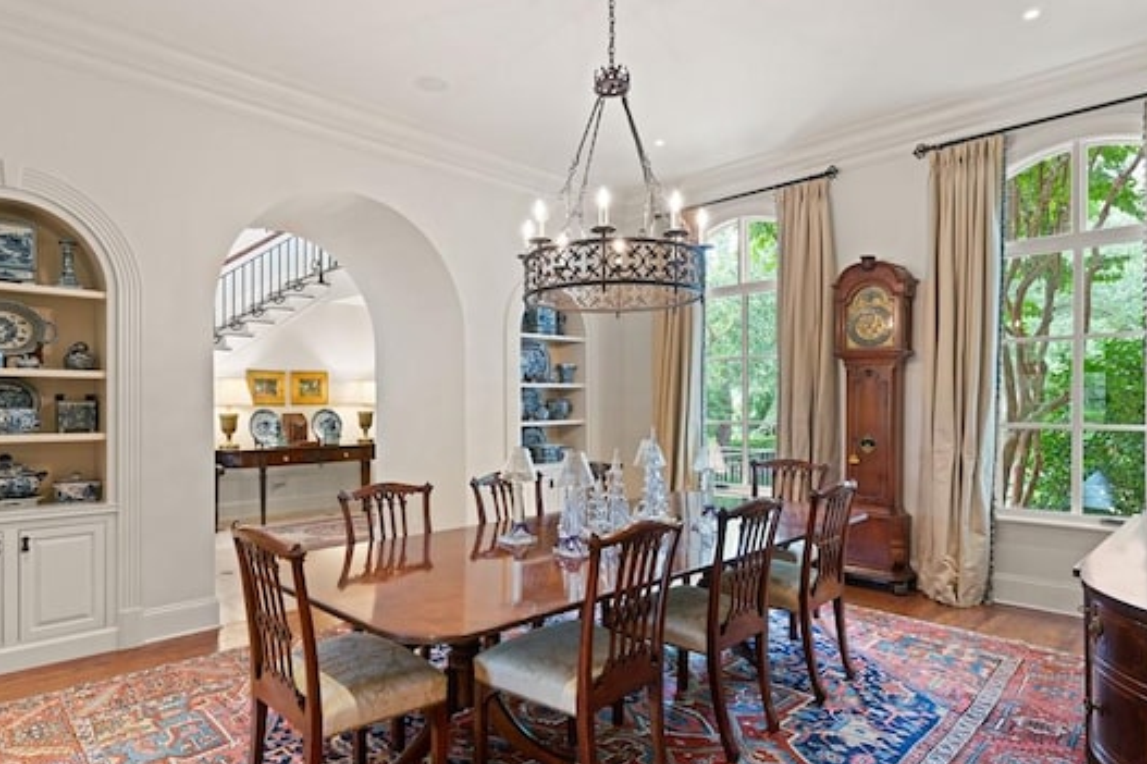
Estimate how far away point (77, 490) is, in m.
3.826
